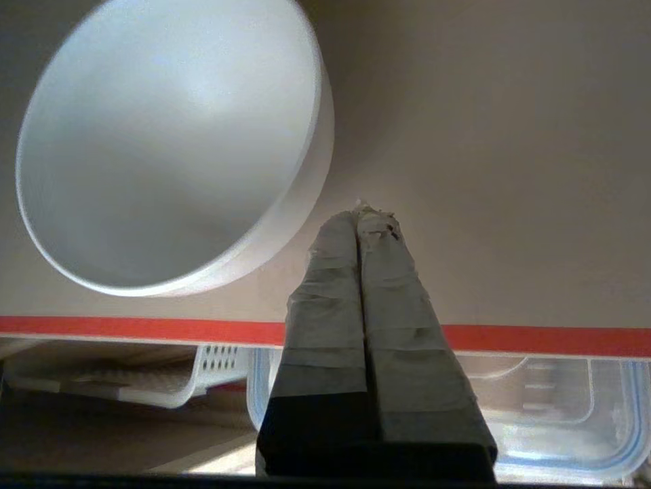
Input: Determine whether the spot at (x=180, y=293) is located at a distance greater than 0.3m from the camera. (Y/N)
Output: N
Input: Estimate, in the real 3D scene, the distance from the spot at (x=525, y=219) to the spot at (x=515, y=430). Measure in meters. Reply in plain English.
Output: approx 0.222m
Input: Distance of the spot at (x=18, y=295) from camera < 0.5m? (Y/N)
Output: Y
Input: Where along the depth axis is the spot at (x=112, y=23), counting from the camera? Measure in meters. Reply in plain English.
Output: Roughly 0.172m from the viewpoint.
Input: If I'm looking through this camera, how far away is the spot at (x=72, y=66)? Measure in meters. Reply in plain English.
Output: About 0.171m from the camera.
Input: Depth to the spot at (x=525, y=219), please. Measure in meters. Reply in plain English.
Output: The depth is 0.165m.
